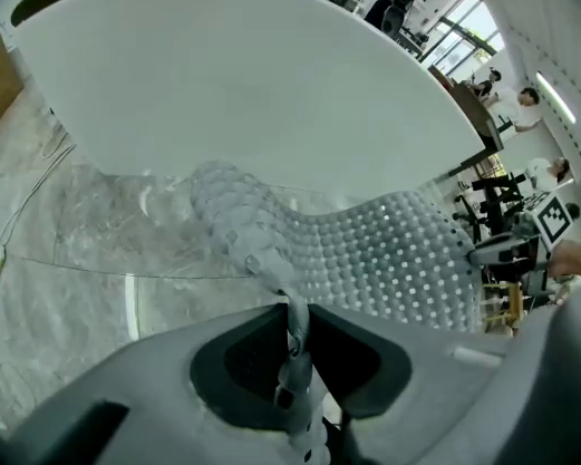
From the lens, the spot at x=252, y=115 is about 342 mm away.
From the lens, the spot at x=297, y=125 is about 382 mm away.
From the lens, the spot at x=327, y=202 is about 735 mm away.
From the lens, the spot at x=205, y=250 is about 515 mm away.
From the lens, the spot at x=333, y=204 is about 744 mm away.
From the lens, the spot at x=446, y=201 is about 1299 mm away.
Along the camera's viewing axis, the spot at x=251, y=70 is 235 mm out.
